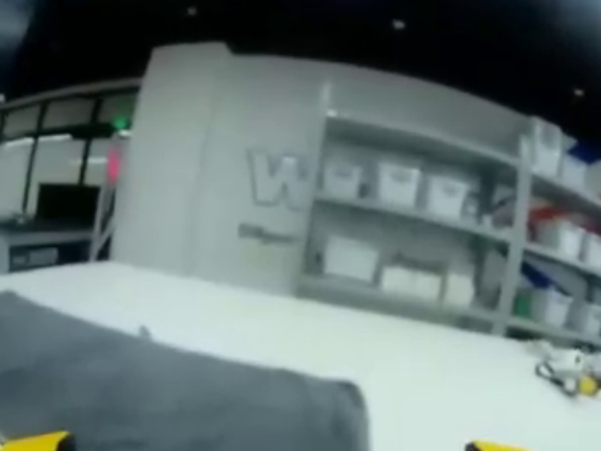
Which is nearer in depth, pixel (176, 102) or pixel (15, 222)? Answer: pixel (15, 222)
How far off is pixel (424, 75) from whoever took this picture, in meters? Answer: 2.81 m
Depth to pixel (81, 185), please. Give it in meters. Answer: 3.21 m
